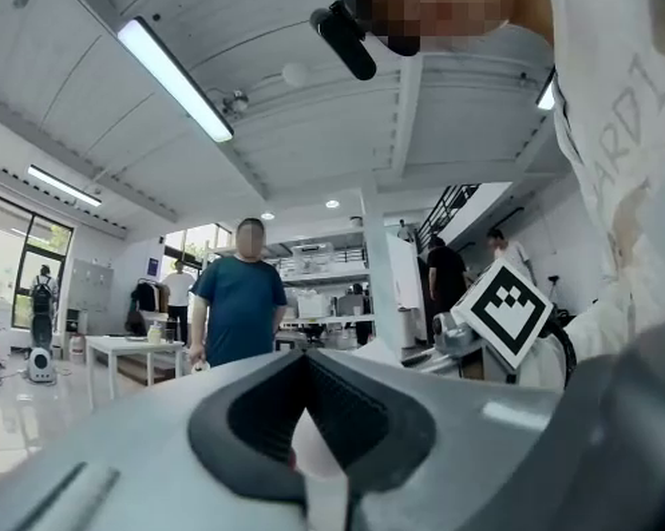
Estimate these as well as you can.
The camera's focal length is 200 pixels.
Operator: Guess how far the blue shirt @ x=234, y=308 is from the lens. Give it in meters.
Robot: 1.048
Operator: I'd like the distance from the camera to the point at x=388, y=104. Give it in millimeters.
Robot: 1606
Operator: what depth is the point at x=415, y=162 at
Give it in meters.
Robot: 2.490
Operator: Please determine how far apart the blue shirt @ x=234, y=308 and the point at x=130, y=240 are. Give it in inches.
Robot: 180.6
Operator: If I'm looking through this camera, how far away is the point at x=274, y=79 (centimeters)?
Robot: 122.7
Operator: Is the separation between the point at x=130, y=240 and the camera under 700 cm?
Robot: yes
